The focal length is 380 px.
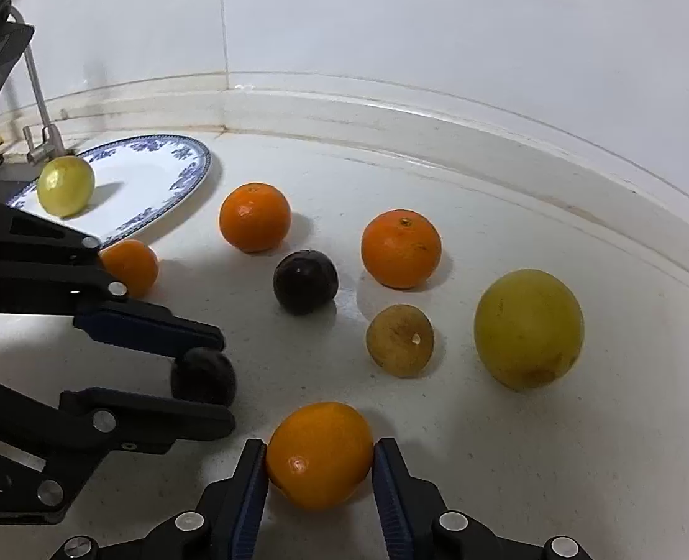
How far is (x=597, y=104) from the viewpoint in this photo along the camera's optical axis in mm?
239

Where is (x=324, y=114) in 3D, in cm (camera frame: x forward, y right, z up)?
(33.0, -1.6, 15.4)

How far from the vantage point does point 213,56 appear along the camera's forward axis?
0.336m

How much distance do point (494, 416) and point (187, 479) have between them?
0.412 ft

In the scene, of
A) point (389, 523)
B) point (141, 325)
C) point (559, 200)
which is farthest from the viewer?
point (559, 200)

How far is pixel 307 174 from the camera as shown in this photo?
0.963 feet

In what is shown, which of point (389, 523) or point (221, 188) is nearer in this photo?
point (389, 523)

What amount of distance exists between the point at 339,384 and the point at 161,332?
74mm

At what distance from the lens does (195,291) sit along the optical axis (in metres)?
0.190

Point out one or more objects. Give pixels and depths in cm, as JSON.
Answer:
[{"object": "yellow-green fruit", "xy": [65, 185], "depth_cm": 22.6}, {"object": "small orange", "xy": [128, 266], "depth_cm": 17.0}, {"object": "tap", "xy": [47, 140], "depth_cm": 35.0}, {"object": "blue-patterned plate", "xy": [165, 192], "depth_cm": 25.5}]

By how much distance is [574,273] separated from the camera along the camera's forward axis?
227 mm

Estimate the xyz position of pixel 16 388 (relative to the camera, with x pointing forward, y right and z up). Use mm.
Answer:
(136, -166, -46)

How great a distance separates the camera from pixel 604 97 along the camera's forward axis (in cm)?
23.2

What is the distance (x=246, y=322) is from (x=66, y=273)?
87 millimetres

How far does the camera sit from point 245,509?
0.252ft

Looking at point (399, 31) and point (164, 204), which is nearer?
point (164, 204)

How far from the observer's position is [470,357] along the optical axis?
0.552 ft

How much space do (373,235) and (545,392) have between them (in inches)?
4.42
